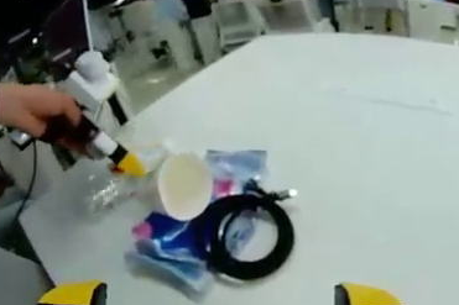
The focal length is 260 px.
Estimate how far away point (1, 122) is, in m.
0.253
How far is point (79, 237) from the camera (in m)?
0.364
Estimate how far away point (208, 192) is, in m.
0.286
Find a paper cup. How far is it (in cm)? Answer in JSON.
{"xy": [181, 184], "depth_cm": 27.2}
